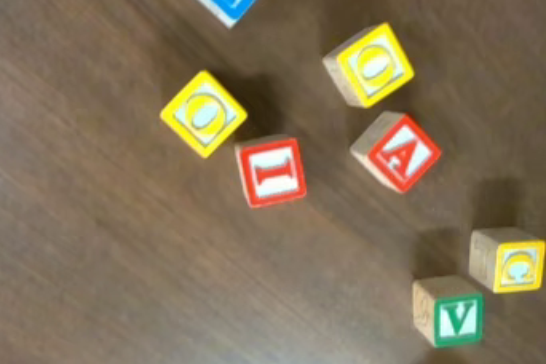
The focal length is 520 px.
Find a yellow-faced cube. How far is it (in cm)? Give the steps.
Position in the image: (205, 115)
Edge pixels: (181, 91), (226, 136)
Size in the image = √((226 - 181)² + (136 - 91)²) = 64 px
Real size ≈ 3.0 cm
Distance from the camera = focal length · real size / size in the image = 520 · 3.0 / 64 = 24.4 cm
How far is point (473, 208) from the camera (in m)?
0.316
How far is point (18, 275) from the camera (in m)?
0.282
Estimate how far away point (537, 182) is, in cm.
31.9
